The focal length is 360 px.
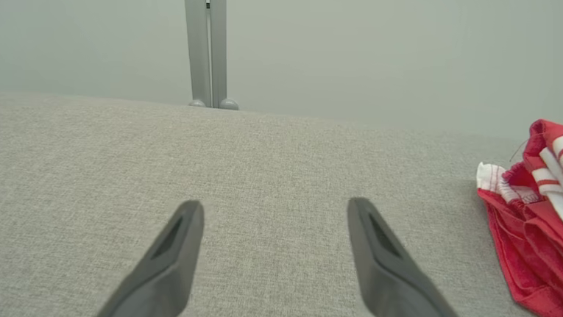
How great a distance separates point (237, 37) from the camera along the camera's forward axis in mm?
712

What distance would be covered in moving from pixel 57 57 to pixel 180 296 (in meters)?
0.823

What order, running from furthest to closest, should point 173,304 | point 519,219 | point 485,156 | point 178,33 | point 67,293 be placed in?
point 178,33
point 485,156
point 519,219
point 67,293
point 173,304

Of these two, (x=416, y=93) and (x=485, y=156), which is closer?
(x=485, y=156)

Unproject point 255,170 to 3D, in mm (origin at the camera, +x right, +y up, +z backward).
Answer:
(-22, -11, -313)

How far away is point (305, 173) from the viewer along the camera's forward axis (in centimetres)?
31.7

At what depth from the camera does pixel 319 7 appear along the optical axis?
2.217 feet

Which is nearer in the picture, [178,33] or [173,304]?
[173,304]

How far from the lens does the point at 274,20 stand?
0.691 m

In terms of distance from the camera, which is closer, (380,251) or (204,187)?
(380,251)

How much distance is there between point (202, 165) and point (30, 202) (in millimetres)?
132

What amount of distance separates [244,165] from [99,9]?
562mm

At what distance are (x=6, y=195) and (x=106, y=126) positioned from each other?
12.8cm

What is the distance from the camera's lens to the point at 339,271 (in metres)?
0.227

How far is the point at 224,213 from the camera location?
26.0 centimetres

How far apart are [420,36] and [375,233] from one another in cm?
68.3

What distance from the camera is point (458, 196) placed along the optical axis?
313mm

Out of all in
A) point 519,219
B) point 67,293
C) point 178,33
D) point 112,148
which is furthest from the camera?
point 178,33

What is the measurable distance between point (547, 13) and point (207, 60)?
61.8 cm

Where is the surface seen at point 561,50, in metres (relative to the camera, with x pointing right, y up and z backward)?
(0.508, 0.195, -0.686)

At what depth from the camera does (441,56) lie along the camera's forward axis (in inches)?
27.70

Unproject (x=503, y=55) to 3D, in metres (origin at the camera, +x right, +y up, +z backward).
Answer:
(0.408, 0.188, -0.697)

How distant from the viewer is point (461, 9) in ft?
2.174
